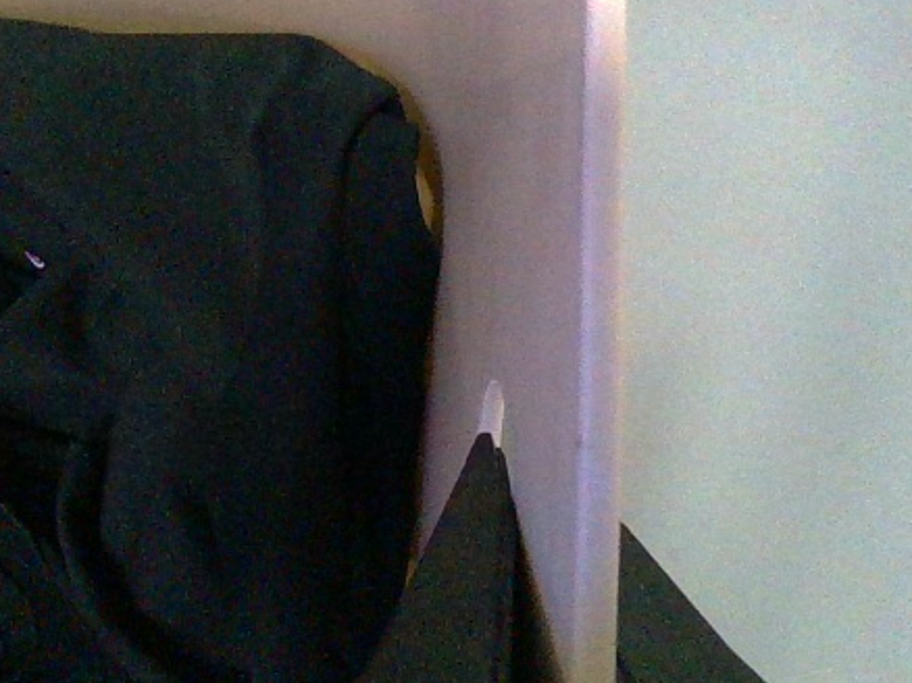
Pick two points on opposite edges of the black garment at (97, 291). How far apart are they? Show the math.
Actual size ≈ 17.0 cm
Edges: (97, 36), (97, 679)
Size in the image = 679 − 36 = 643 px
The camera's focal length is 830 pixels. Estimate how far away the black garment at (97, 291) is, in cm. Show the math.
Depth = focal length × actual size ÷ size in the image = 830 × 17.0 ÷ 643 = 21.9 cm
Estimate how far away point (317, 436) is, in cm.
20.0
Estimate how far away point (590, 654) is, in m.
0.067
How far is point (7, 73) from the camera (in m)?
0.212
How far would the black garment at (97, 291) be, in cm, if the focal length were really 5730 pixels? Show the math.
Depth = focal length × actual size ÷ size in the image = 5730 × 17.0 ÷ 643 = 151.5 cm
